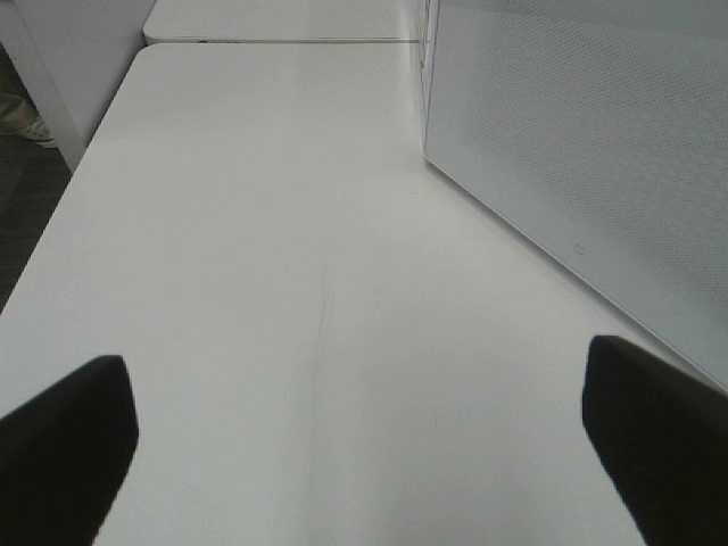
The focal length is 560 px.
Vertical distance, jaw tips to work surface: 251 mm
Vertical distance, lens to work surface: 363 mm
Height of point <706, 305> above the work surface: 62 mm
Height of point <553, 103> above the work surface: 133 mm
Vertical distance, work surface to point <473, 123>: 77 mm
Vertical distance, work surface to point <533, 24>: 177 mm
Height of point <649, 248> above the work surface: 75 mm
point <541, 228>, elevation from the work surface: 25 mm
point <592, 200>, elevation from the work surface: 81 mm
